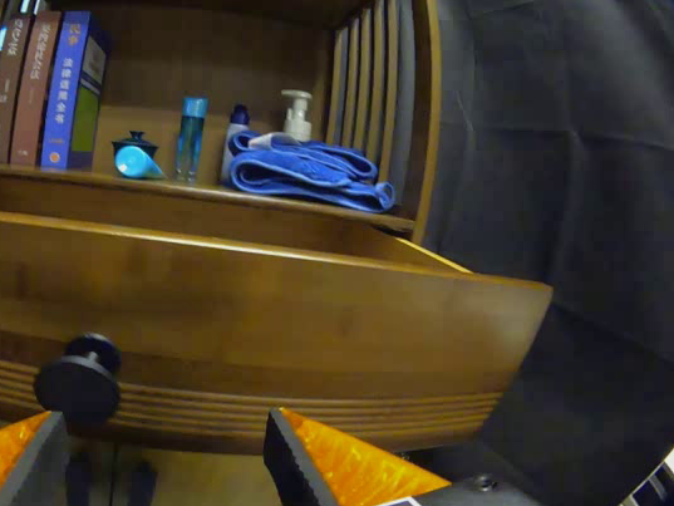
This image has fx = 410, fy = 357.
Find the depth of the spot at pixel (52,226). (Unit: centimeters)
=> Maybe 14.1 centimeters.
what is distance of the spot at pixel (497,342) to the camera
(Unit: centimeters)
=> I'd say 24.6 centimeters.
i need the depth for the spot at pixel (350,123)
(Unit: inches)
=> 23.9 inches.
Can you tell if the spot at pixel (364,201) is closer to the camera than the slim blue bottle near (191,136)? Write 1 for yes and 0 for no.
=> 1
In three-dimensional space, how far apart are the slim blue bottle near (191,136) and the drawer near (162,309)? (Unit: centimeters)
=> They're about 46.3 centimeters apart.
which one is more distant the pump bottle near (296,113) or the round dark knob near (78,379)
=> The pump bottle is the farther one.
